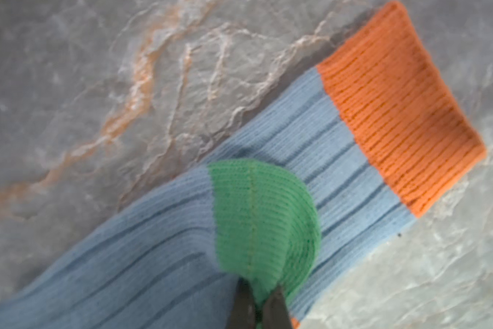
**With 12 o'clock as straight ahead, which is closer to the direction of the orange cuff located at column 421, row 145 for a viewer in front of the camera looking back at it: 3 o'clock or 9 o'clock?**
9 o'clock

**For the shortest reach from an image edge to the orange cuff, should the arm enter from the right or left edge?**
right

